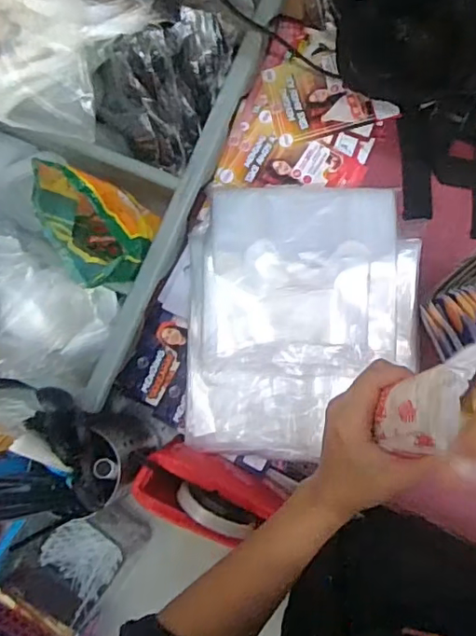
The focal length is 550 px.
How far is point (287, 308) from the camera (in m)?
0.566
